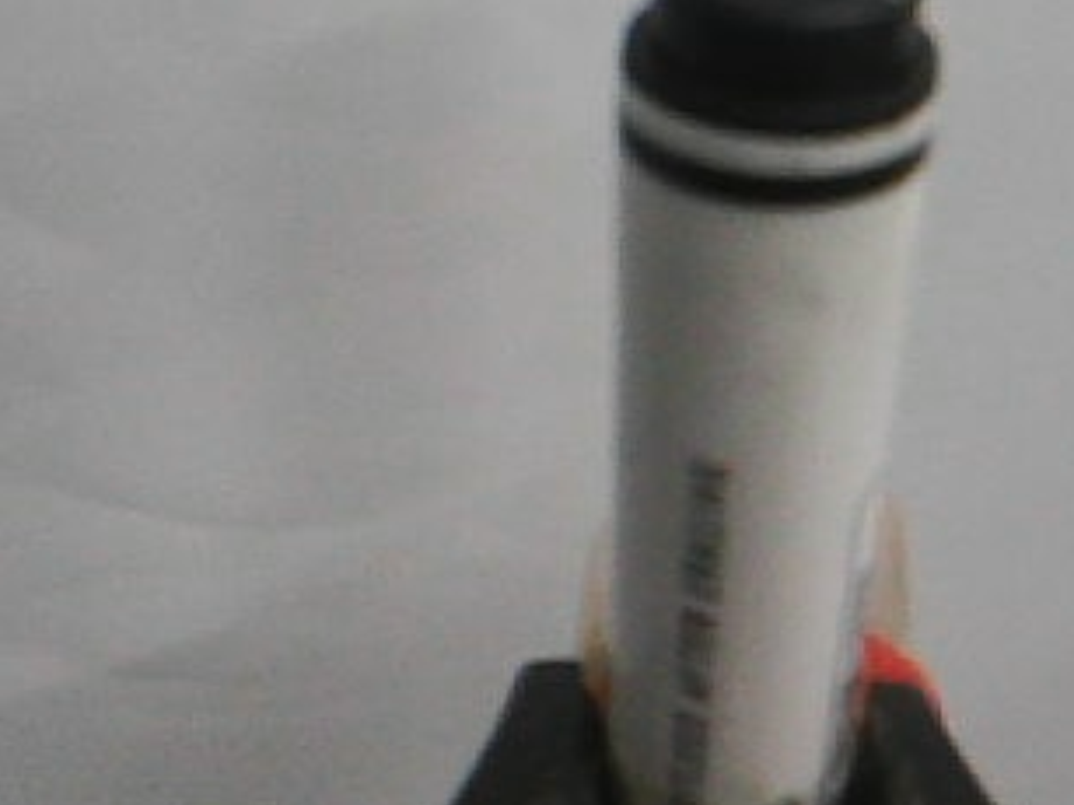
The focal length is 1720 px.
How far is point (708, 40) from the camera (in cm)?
7.5
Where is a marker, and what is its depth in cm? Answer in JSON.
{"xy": [781, 50], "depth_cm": 7.4}
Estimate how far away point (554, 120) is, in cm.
12.7
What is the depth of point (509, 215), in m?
0.130
